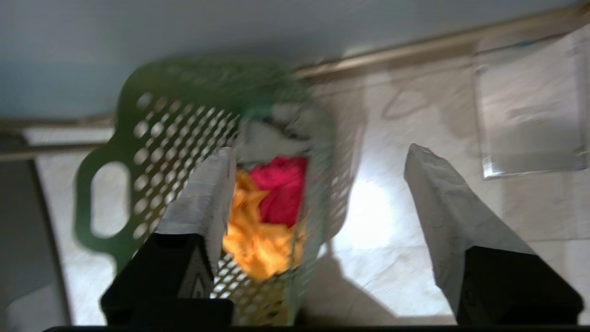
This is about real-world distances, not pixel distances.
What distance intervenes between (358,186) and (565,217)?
1.250 feet

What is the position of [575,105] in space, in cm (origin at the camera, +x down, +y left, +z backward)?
(-10.5, -49.0, -51.8)

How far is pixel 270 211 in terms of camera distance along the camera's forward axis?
546 millimetres

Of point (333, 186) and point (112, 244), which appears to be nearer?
point (112, 244)

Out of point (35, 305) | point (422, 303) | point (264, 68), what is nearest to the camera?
point (264, 68)

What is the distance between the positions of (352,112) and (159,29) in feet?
1.38

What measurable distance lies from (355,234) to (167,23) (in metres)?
0.53

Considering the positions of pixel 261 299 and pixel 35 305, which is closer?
pixel 261 299

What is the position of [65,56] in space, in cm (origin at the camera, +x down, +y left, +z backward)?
(-12.5, 26.7, -33.5)

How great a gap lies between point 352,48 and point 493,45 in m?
0.27

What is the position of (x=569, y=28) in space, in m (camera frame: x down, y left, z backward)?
(-0.220, -0.437, -0.475)

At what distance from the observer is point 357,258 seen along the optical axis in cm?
65.3

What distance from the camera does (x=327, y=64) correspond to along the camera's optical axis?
1.760 ft

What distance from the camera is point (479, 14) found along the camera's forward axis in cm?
40.8

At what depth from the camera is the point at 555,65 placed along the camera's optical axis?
0.52m

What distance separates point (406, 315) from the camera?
2.064 feet

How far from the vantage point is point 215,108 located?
0.60m

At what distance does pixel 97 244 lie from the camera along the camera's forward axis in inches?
16.08

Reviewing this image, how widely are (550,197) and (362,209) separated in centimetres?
34.7

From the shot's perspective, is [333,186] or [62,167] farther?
[62,167]

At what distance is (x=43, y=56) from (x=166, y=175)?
0.768ft

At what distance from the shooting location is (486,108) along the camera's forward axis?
55.7 centimetres

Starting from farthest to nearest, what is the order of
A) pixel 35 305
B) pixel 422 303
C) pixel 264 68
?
pixel 35 305 > pixel 422 303 > pixel 264 68
